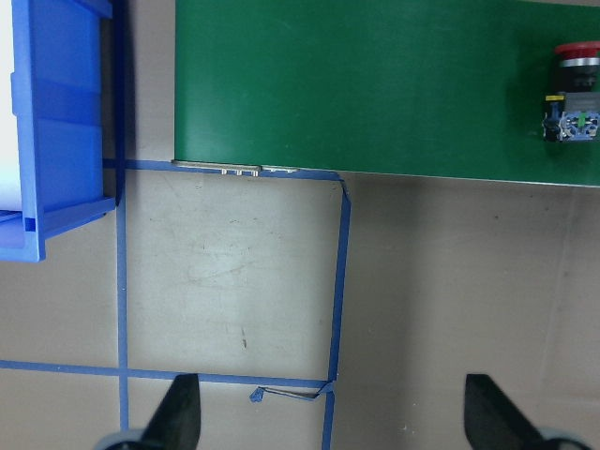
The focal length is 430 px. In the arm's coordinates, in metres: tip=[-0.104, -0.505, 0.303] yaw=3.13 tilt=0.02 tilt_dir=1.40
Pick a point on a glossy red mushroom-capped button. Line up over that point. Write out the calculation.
Glossy red mushroom-capped button: pixel (584, 49)
Spot straight below the gripper: (317, 241)
Error right in the picture ~ 0.215 m
Error up in the picture ~ 0.169 m
Picture right, in the arm's axes = (cos(yaw), sin(yaw)) = (cos(3.13), sin(3.13)) = (-1.000, 0.012)
Picture up, in the arm's axes = (-sin(yaw), cos(yaw)) = (-0.012, -1.000)
Move = error right * picture right + error up * picture up = 0.215 * (-1.000, 0.012) + 0.169 * (-0.012, -1.000) = (-0.217, -0.166) m
New position = tip + move = (-0.104, -0.505) + (-0.217, -0.166) = (-0.321, -0.671) m
Distance to move = sqrt((-0.217)**2 + (-0.166)**2) = 0.273 m
Lined up before the move (within 0.02 m)? 0.273 >= 0.02, so no
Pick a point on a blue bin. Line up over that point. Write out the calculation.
Blue bin: pixel (57, 86)
Spot straight below the gripper: (317, 241)
Error right in the picture ~ -0.215 m
Error up in the picture ~ 0.149 m
Picture right, in the arm's axes = (cos(yaw), sin(yaw)) = (cos(3.13), sin(3.13)) = (-1.000, 0.012)
Picture up, in the arm's axes = (-sin(yaw), cos(yaw)) = (-0.012, -1.000)
Move = error right * picture right + error up * picture up = -0.215 * (-1.000, 0.012) + 0.149 * (-0.012, -1.000) = (0.213, -0.152) m
New position = tip + move = (-0.104, -0.505) + (0.213, -0.152) = (0.109, -0.657) m
Distance to move = sqrt(0.213**2 + (-0.152)**2) = 0.262 m
Lined up before the move (within 0.02 m)? 0.262 >= 0.02, so no
